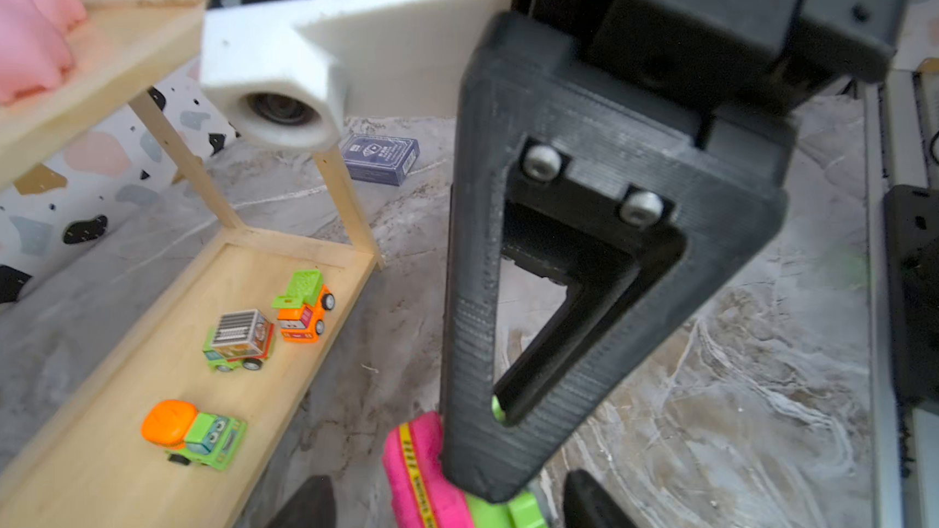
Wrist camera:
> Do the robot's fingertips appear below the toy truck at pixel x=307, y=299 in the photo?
yes
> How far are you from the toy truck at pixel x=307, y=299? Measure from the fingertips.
21.5 centimeters
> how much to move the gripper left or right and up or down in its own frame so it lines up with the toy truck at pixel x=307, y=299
10.6 centimeters to the left and 4.9 centimeters down
